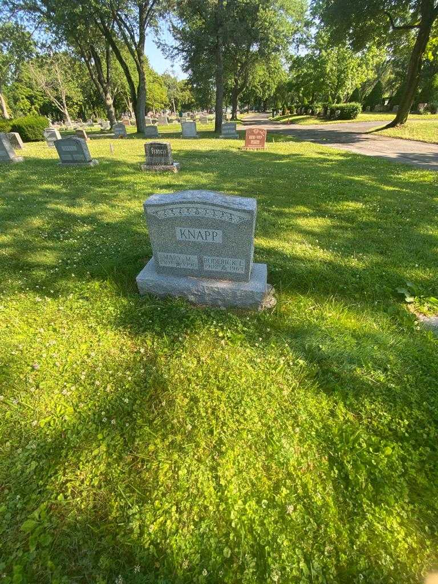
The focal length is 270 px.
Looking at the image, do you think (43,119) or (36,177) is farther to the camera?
(43,119)

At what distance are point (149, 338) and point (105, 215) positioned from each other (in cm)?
431

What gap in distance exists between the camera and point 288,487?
6.26 ft

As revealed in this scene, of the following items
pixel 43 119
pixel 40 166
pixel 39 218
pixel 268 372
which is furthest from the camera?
pixel 43 119

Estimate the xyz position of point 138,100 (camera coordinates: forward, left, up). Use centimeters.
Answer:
(2361, 714, 1692)

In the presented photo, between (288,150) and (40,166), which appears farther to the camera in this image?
(288,150)

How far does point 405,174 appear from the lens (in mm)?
9508

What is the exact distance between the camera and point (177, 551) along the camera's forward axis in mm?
1633

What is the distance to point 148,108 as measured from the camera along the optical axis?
67.9 metres

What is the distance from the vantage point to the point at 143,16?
20375 millimetres

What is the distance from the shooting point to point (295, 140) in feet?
64.8

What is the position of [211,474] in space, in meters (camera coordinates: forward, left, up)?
(1.96, 0.06, -1.34)

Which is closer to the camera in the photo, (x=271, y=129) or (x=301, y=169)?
(x=301, y=169)

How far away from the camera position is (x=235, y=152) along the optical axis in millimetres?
14531

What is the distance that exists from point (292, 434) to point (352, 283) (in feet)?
8.40

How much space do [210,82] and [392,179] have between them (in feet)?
76.7

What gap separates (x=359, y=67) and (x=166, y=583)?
1944 inches

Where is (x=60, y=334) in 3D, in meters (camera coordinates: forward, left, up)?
(3.07, 1.82, -0.49)

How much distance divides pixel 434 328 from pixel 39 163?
595 inches

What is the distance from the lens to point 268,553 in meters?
1.62

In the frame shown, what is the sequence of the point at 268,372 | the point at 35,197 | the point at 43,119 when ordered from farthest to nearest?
the point at 43,119
the point at 35,197
the point at 268,372

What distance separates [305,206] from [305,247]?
245cm

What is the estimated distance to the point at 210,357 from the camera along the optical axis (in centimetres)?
283
